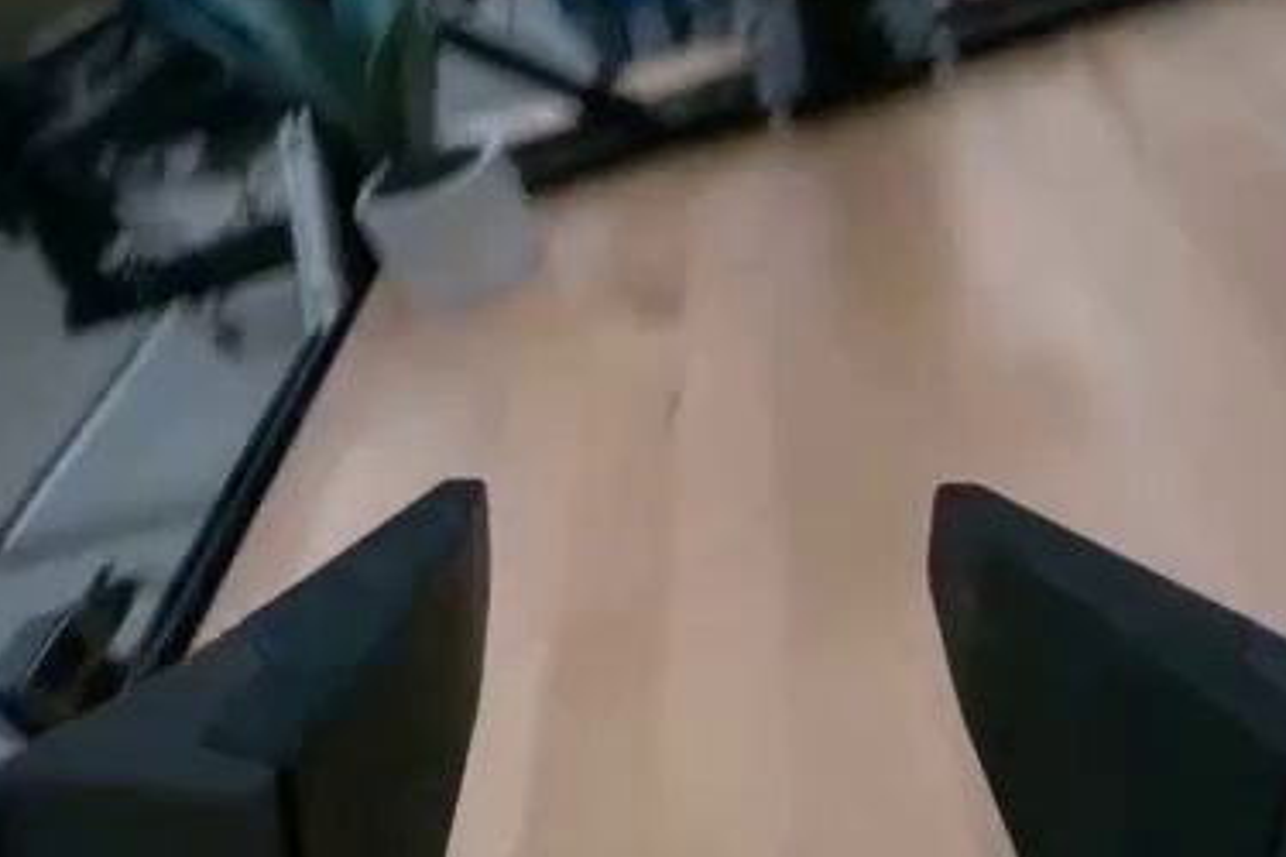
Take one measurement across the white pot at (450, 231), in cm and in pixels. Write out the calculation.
Real size ≈ 9.7 cm
Edge pixels: (376, 250), (532, 211)
Size in the image = √((532 - 376)² + (250 - 211)²) = 161 px
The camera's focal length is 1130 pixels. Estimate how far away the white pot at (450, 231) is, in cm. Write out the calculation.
Depth = focal length × real size / size in the image = 1130 × 9.7 / 161 = 68.1 cm
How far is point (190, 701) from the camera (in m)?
0.07
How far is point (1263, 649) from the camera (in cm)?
7.4
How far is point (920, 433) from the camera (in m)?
0.45
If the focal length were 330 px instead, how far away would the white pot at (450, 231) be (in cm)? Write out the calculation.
Depth = focal length × real size / size in the image = 330 × 9.7 / 161 = 19.9 cm
